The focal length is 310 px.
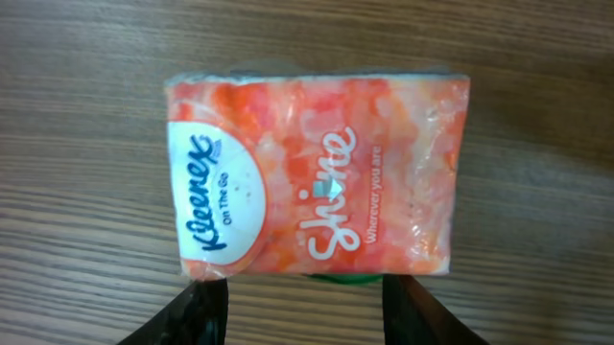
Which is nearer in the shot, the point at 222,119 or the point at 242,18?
the point at 222,119

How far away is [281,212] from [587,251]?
0.228 m

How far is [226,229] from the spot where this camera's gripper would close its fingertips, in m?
0.037

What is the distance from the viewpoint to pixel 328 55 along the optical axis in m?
0.177

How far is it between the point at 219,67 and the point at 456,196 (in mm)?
162

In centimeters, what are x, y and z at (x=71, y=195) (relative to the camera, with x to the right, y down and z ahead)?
(-14.8, 1.4, 19.3)

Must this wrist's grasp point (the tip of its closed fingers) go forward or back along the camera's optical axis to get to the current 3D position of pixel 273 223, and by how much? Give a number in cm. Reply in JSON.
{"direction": "back", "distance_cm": 2.5}

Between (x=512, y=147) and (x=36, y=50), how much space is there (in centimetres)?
28.5

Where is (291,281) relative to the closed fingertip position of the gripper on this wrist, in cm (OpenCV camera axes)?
(-1.0, 3.7, 10.7)

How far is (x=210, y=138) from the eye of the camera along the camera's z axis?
0.218ft

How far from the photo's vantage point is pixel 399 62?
0.177 meters

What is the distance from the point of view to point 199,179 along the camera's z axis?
0.223 feet

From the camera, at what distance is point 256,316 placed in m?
0.208

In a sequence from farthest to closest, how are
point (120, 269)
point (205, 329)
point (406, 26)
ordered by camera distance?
point (120, 269), point (406, 26), point (205, 329)

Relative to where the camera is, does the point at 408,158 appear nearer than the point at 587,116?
Yes

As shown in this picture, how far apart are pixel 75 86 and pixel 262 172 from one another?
0.177 m

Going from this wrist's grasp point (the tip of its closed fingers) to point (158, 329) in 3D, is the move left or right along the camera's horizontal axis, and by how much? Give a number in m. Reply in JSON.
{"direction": "left", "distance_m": 0.028}

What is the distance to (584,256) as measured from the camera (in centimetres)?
19.8

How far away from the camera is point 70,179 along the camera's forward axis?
7.51 inches

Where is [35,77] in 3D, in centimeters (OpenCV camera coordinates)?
(-15.9, -5.6, 18.0)

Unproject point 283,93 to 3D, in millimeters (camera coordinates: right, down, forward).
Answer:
(-5, -17, 65)

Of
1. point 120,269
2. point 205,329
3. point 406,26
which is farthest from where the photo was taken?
point 120,269

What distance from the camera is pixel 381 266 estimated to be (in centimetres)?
7.3

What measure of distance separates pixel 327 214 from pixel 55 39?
0.663ft

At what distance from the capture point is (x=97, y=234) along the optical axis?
0.647 feet

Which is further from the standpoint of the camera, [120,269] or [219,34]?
[120,269]

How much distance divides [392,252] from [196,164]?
0.049 meters
